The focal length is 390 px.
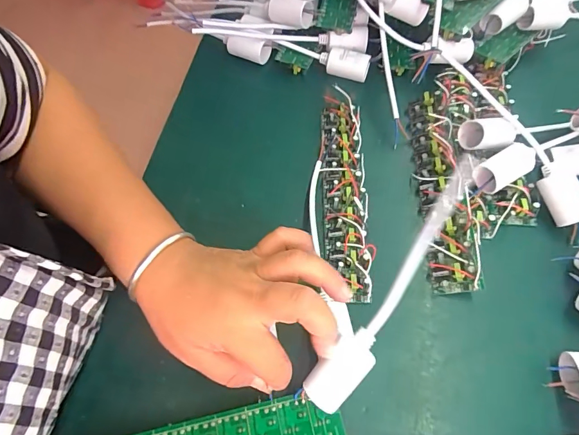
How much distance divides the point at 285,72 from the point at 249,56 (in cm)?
4.4

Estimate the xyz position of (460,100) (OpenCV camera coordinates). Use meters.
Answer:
(0.172, -0.118, 0.388)

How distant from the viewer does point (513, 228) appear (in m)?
0.335

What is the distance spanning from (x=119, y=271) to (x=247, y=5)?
1.140 feet

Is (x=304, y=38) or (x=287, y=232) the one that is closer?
(x=287, y=232)

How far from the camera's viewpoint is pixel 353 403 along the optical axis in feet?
0.898

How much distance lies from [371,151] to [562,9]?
27.6 cm

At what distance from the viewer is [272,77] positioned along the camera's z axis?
0.447m

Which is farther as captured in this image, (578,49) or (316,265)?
(578,49)

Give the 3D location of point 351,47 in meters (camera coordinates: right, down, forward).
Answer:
(0.067, -0.185, 0.422)

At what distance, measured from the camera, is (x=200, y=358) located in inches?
9.74

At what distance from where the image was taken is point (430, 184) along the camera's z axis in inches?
13.61

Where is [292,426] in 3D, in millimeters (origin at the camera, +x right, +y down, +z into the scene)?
(2, 138, 257)

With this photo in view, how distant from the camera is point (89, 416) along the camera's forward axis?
27.7 cm

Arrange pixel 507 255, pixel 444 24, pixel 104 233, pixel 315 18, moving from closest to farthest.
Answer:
pixel 104 233, pixel 507 255, pixel 444 24, pixel 315 18

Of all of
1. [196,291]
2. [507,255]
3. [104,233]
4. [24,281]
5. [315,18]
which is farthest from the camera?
[315,18]

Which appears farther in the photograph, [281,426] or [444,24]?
[444,24]

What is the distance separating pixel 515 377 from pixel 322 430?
0.143 metres

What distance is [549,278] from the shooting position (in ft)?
1.021

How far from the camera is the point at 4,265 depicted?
0.637ft

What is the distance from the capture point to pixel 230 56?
45.8cm

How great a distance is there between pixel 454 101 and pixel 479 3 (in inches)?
4.16

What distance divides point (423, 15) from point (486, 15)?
0.236 ft
